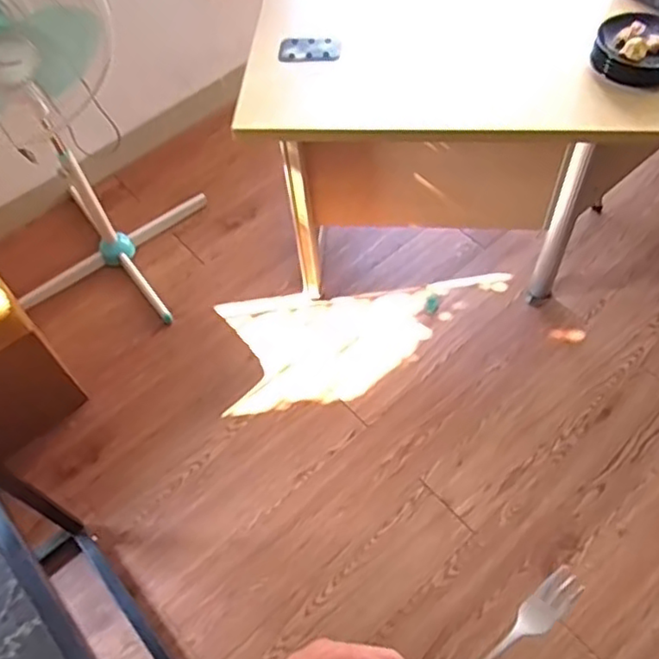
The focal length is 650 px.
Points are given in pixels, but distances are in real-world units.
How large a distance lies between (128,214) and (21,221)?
30.1 centimetres

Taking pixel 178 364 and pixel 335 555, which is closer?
pixel 335 555

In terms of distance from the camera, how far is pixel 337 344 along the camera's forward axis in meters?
1.667

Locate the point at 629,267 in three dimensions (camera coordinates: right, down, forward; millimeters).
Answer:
(798, -164, 1740)

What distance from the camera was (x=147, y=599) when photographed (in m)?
1.373

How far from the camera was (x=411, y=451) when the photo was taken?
150.9cm

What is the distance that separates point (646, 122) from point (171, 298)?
1.220 metres

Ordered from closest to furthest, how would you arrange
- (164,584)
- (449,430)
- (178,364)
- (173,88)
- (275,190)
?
(164,584)
(449,430)
(178,364)
(275,190)
(173,88)

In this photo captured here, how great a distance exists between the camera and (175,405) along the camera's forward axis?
163.1cm

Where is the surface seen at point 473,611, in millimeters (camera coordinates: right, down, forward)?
(295, 577, 1335)

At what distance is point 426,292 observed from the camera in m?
1.723

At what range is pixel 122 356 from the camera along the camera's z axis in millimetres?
1699

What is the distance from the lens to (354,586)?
136.9 centimetres

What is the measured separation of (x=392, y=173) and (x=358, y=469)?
66.5 cm

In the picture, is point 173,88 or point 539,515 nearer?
point 539,515

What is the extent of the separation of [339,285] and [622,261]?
29.92 inches

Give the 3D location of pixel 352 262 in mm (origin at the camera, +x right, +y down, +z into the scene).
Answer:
(62, -182, 1784)

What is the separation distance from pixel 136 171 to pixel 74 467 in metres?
0.939

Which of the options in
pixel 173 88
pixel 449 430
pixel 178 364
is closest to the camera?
pixel 449 430

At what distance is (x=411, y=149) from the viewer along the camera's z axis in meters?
1.362

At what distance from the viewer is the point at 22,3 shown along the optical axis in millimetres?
1110

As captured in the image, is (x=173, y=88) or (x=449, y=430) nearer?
(x=449, y=430)

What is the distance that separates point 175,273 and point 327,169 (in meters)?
0.635
